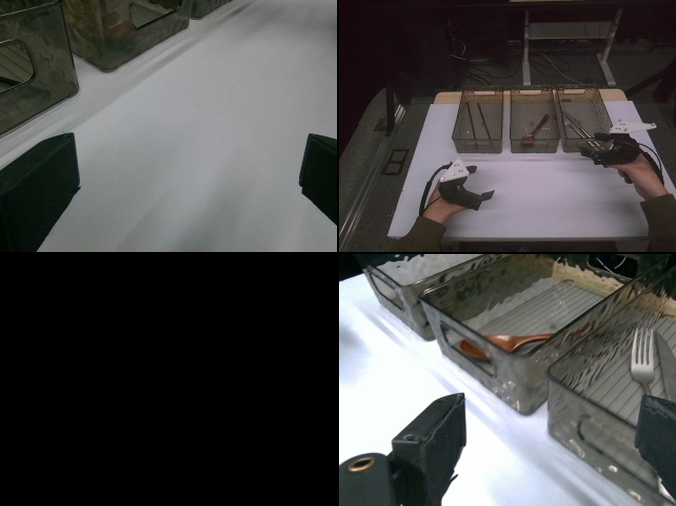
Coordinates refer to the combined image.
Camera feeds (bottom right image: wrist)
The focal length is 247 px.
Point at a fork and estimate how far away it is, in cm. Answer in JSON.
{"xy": [642, 360], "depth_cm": 27.3}
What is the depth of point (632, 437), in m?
0.142
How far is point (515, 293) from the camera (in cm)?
36.0
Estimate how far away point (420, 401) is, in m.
0.256
